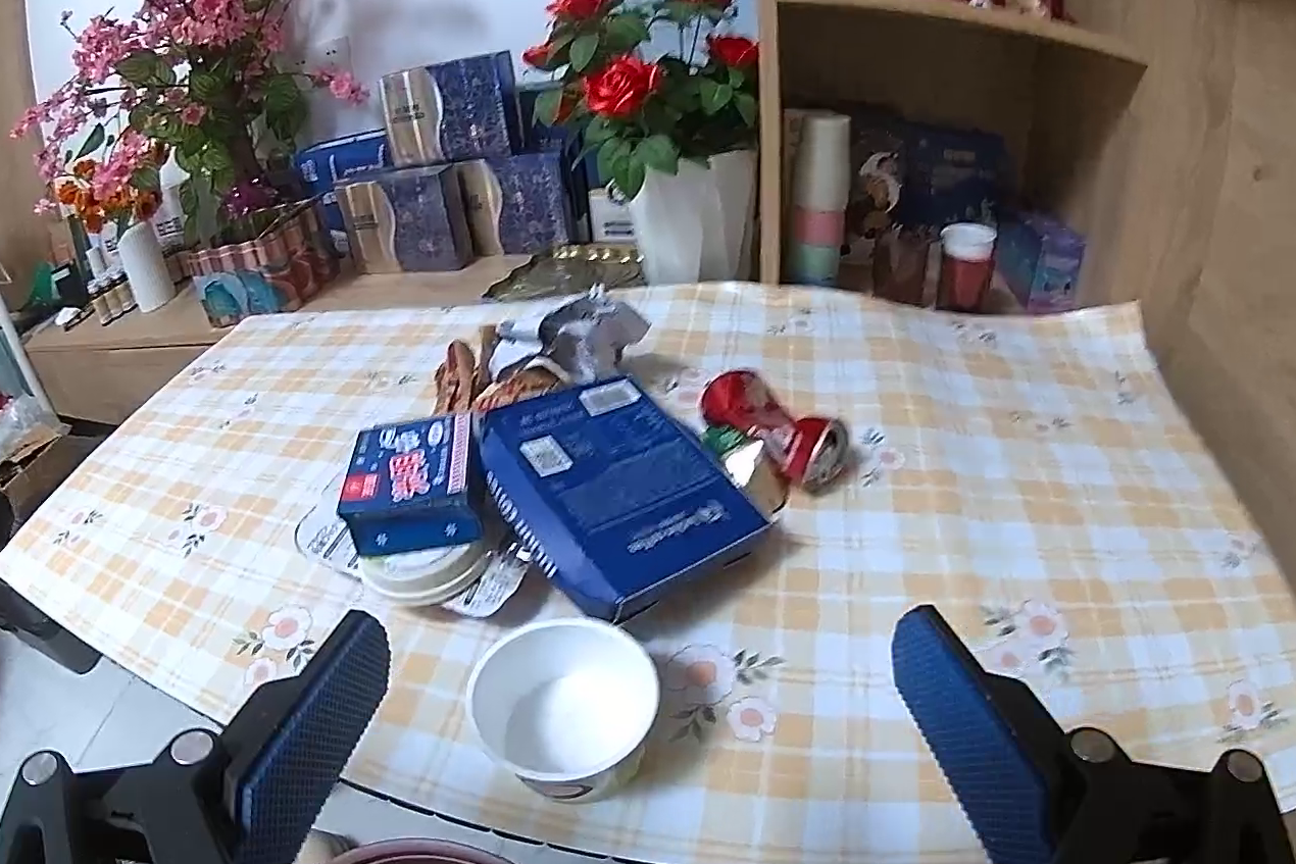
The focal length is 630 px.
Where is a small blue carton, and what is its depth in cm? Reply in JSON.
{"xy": [412, 494], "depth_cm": 33.4}
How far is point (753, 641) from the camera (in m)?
0.337
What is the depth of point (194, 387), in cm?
64.8
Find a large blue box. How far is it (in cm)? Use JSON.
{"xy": [616, 499], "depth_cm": 35.2}
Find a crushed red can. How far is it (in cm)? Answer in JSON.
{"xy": [808, 448], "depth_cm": 39.9}
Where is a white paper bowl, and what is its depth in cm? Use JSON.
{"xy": [565, 697], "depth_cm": 30.6}
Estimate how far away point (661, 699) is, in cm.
31.2
